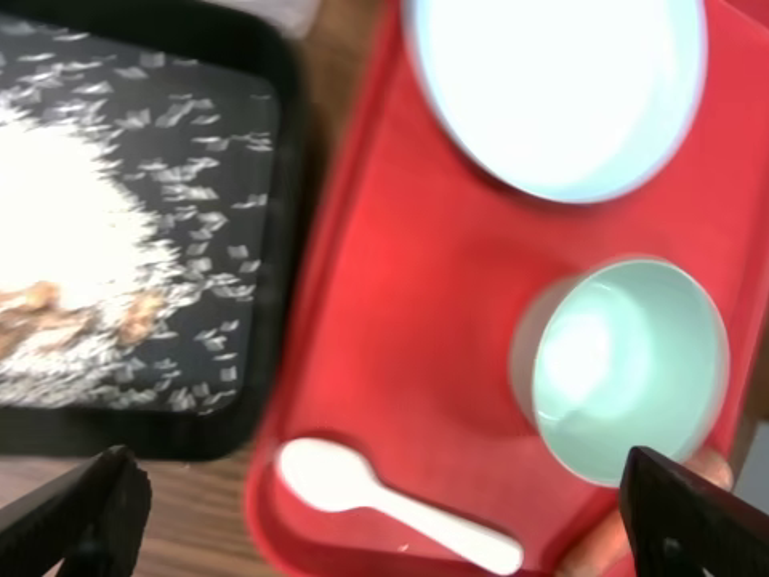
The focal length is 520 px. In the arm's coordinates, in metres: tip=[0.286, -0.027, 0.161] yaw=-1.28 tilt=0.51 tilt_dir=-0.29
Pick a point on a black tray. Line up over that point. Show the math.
Black tray: pixel (186, 29)
Spot straight below the gripper: (282, 348)
Gap right in the picture ≈ -0.043 m
Gap up in the picture ≈ 0.139 m
Picture right, in the arm's axes = (cos(yaw), sin(yaw)) = (cos(-1.28), sin(-1.28)) = (0.287, -0.958)
Picture up, in the arm's axes = (-sin(yaw), cos(yaw)) = (0.958, 0.287)
Move = gap right * picture right + gap up * picture up = -0.043 * (0.287, -0.958) + 0.139 * (0.958, 0.287) = (0.121, 0.081) m
Target = tip + move = (0.286, -0.027) + (0.121, 0.081) = (0.407, 0.054) m
Length of the move = sqrt(0.121^2 + 0.081^2) = 0.146 m
Lined up to begin with (within 0.02 m)? 0.146 >= 0.02, so no
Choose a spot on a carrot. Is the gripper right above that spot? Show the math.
Carrot: pixel (603, 547)
Spot straight below the gripper: (282, 348)
Gap right in the picture ≈ 0.187 m
Gap up in the picture ≈ -0.124 m
Picture right, in the arm's axes = (cos(yaw), sin(yaw)) = (cos(-1.28), sin(-1.28)) = (0.287, -0.958)
Picture up, in the arm's axes = (-sin(yaw), cos(yaw)) = (0.958, 0.287)
Move = gap right * picture right + gap up * picture up = 0.187 * (0.287, -0.958) + (-0.124) * (0.958, 0.287) = (-0.065, -0.215) m
Target = tip + move = (0.286, -0.027) + (-0.065, -0.215) = (0.221, -0.242) m
Length of the move = sqrt((-0.065)^2 + (-0.215)^2) = 0.225 m
Lined up (within 0.02 m)? 0.225 >= 0.02, so no
